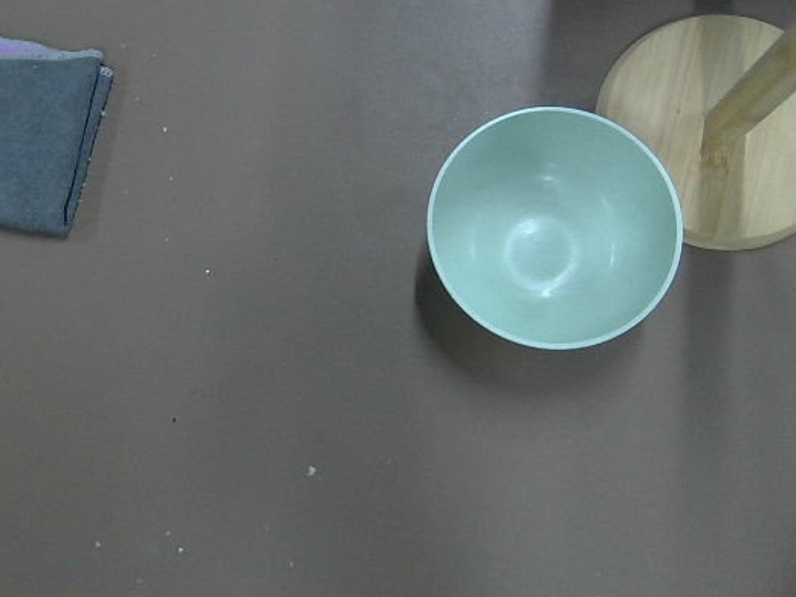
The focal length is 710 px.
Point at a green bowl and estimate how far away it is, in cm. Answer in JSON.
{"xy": [553, 212], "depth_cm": 42.7}
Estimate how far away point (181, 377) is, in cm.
43.5
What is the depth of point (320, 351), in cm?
43.2
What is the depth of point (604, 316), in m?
0.387
